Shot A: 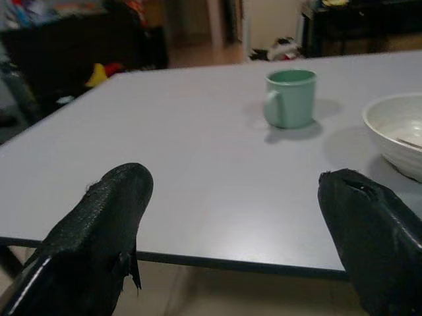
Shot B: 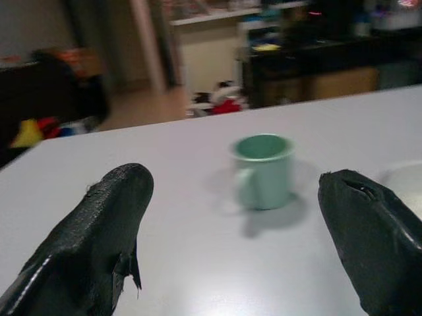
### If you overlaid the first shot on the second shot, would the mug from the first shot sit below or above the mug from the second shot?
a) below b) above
b) above

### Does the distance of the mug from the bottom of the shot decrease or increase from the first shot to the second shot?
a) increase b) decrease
b) decrease

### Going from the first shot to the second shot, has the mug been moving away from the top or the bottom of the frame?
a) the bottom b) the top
b) the top

